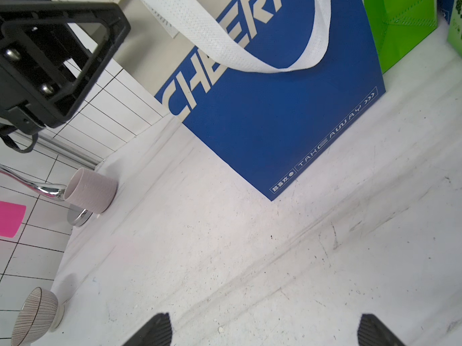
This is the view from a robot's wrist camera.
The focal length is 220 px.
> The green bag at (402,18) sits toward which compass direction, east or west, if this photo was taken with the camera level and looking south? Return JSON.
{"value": "west"}
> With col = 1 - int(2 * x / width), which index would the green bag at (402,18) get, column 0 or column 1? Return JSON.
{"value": "column 0"}
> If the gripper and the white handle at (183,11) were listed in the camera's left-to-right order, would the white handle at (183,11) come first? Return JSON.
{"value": "yes"}
